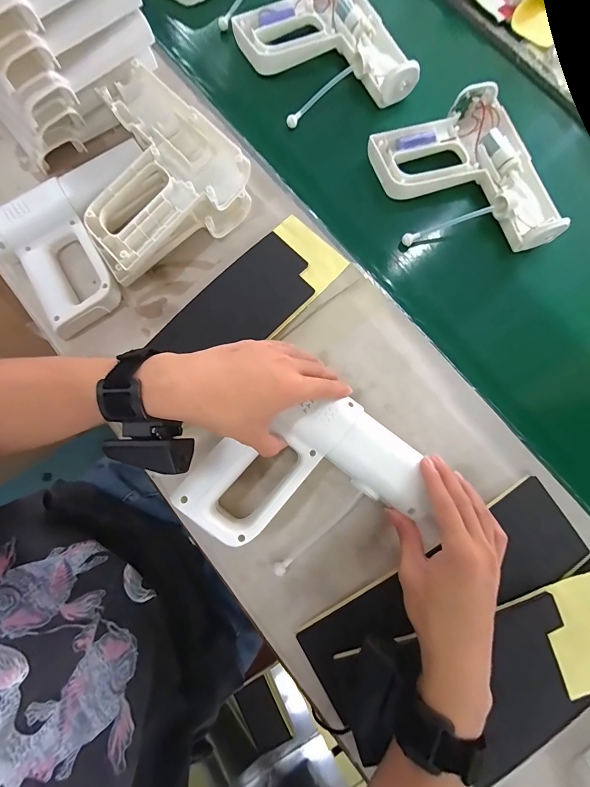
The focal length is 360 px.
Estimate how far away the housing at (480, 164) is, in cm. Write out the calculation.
Edge pixels: (466, 86), (549, 242)
True size ≈ 22.5 cm
Size in the image = sqrt((549 - 466)^2 + (242 - 86)^2) = 177 px
Distance = focal length * true size / size in the image = 360 * 22.5 / 177 = 45.8 cm
